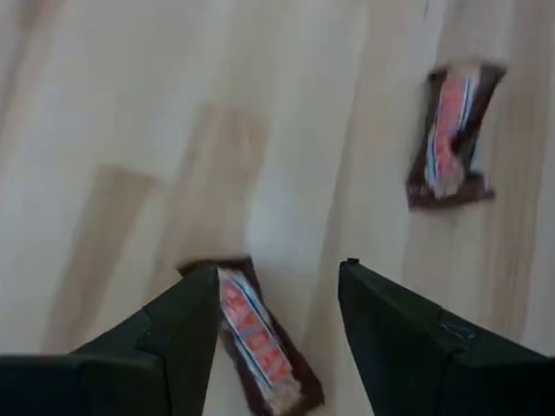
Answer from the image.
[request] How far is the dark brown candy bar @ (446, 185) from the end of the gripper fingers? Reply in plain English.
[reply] Around 141 mm, I'd say.
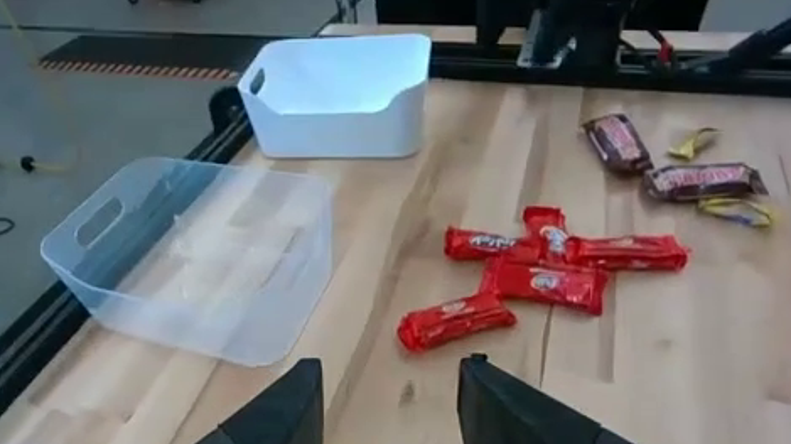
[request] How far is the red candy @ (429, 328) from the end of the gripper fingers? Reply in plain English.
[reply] Around 286 mm, I'd say.
